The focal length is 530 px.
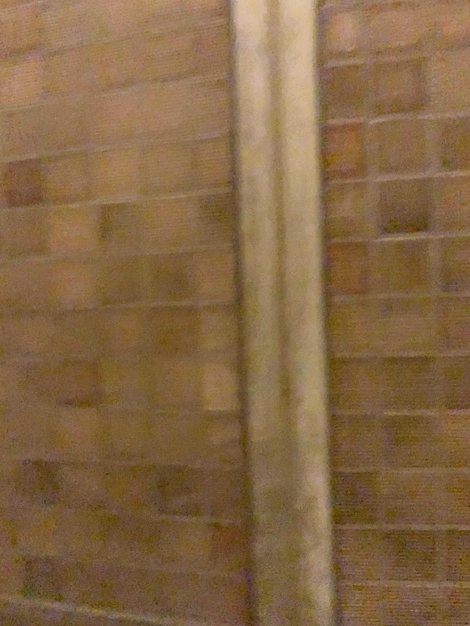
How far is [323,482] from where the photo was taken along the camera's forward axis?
2.34 meters

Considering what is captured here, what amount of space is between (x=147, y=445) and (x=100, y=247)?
98 cm

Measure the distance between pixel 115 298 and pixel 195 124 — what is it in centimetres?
90

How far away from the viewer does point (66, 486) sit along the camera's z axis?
2.65 metres

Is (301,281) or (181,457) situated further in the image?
(181,457)

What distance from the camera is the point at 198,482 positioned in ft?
8.08

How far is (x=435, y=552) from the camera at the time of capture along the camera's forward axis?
2297 millimetres

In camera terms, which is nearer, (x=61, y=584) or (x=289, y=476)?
(x=289, y=476)

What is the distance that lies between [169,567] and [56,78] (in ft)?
7.98

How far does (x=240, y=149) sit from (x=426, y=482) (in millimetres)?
1670

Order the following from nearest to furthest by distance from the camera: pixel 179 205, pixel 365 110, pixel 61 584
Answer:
pixel 365 110 < pixel 179 205 < pixel 61 584

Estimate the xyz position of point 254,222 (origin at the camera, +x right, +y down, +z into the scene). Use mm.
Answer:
(82, -392, 2332)

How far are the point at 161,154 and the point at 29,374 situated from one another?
4.21 feet

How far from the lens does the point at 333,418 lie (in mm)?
2338

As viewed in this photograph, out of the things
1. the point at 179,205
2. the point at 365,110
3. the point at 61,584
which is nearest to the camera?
the point at 365,110

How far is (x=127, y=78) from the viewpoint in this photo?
2486mm

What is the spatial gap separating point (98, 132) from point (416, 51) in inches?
58.2

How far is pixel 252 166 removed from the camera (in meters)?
2.33

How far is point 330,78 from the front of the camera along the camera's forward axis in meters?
2.28

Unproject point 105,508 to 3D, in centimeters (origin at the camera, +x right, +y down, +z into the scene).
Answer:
(-64, 97, 260)

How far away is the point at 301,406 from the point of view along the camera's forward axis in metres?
2.32

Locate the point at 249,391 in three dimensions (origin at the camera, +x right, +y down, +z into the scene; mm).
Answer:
(62, 360, 2367)
